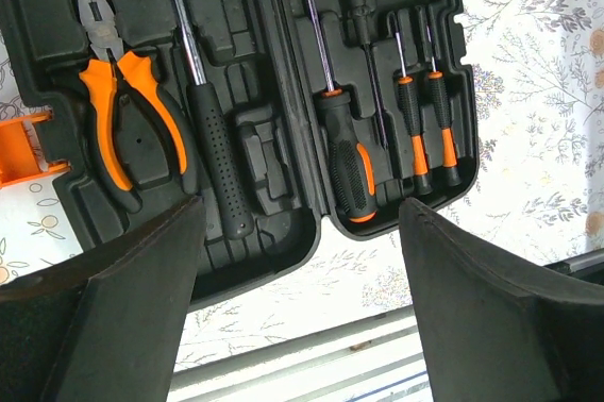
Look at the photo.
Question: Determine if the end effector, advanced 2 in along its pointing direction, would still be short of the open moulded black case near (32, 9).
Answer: Yep.

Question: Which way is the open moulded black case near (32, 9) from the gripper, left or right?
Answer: left

